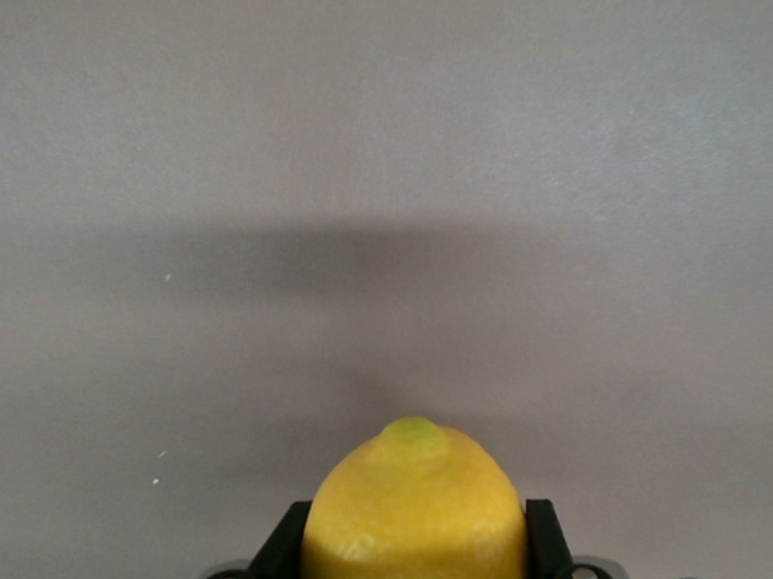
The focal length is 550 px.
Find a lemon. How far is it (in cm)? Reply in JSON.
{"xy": [417, 571], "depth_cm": 11.8}
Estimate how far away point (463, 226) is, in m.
0.223
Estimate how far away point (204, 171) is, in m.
0.225
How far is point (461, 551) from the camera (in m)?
0.122
